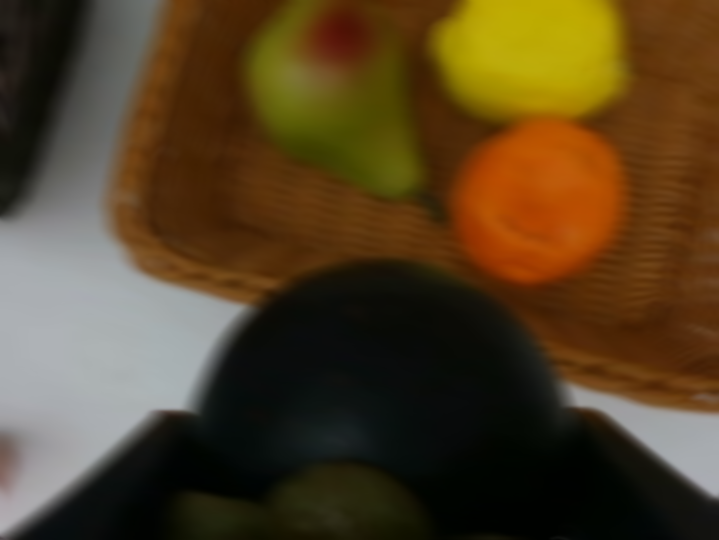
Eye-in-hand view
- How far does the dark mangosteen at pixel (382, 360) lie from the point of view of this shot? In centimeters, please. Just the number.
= 9.9
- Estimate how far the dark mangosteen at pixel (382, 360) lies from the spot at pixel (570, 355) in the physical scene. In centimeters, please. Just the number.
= 20.1
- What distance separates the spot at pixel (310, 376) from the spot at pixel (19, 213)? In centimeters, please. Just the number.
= 30.8
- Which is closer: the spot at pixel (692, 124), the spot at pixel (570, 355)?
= spot at pixel (570, 355)
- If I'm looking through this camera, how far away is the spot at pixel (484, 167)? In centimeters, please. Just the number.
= 29.5
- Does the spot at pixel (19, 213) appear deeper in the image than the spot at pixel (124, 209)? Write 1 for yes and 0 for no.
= 1
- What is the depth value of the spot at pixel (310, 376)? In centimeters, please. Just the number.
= 9.8
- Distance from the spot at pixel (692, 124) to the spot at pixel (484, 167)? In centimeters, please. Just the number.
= 13.2
